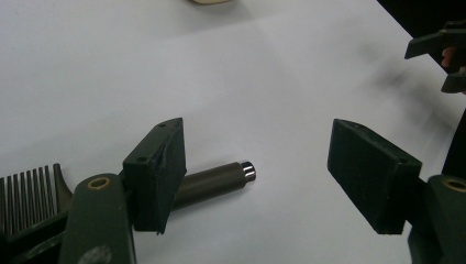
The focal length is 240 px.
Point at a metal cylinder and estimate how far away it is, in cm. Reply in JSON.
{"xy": [220, 178], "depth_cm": 15.6}
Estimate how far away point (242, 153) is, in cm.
19.4
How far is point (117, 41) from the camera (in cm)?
19.0
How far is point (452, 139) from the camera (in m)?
0.360
